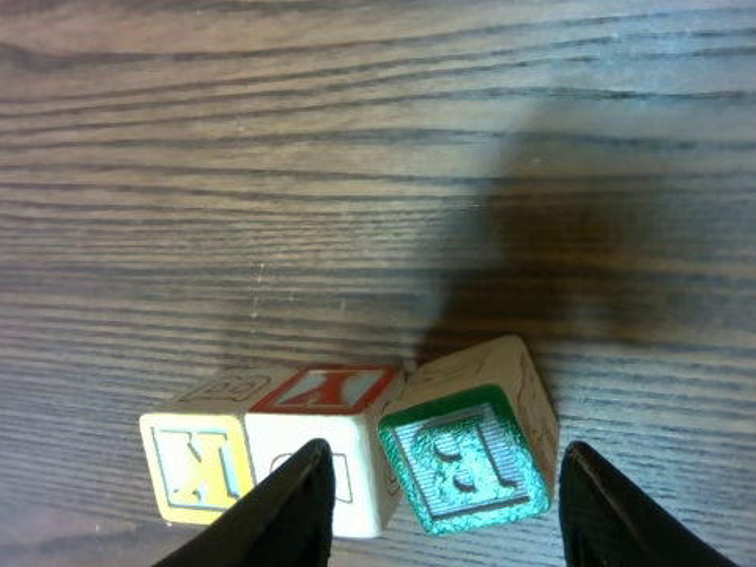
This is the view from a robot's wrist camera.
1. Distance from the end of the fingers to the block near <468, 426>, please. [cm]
~1.0 cm.
